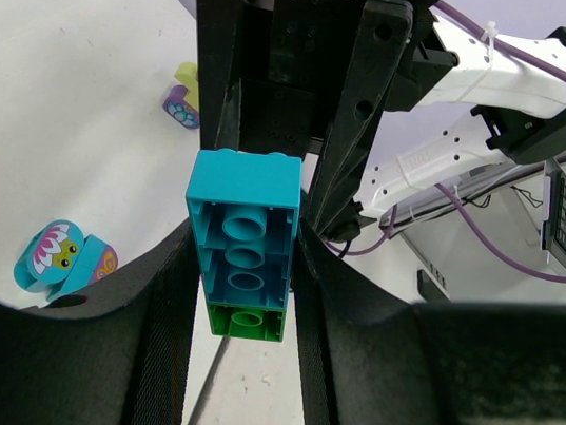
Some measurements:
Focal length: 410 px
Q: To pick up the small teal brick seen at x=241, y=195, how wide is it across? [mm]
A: The width across the small teal brick seen at x=241, y=195 works out to 30 millimetres.
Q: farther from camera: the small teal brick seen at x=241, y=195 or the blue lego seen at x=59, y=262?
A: Comparing the small teal brick seen at x=241, y=195 with the blue lego seen at x=59, y=262, the object at greater depth is the blue lego.
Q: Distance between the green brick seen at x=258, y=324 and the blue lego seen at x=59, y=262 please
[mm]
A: Going straight from the green brick seen at x=258, y=324 to the blue lego seen at x=59, y=262 covers 267 millimetres.
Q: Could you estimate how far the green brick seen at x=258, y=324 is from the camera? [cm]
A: The camera sees the green brick seen at x=258, y=324 at a depth of 17 centimetres.
